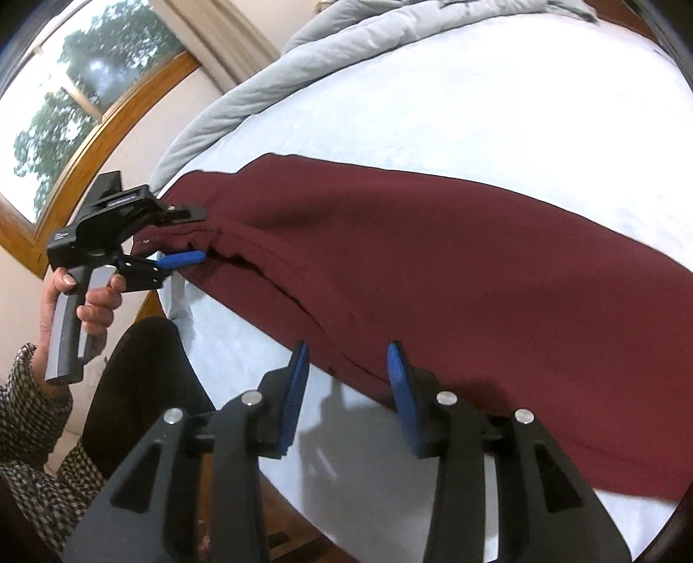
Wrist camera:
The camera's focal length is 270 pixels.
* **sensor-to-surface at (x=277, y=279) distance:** 9.2 in
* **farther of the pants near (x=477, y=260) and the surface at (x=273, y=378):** the pants near (x=477, y=260)
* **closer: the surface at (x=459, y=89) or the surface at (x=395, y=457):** the surface at (x=395, y=457)
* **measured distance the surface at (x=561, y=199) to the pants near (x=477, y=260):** 4.5 in
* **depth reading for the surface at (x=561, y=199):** 6.5 in
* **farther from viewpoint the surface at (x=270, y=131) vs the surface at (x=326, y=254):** the surface at (x=270, y=131)
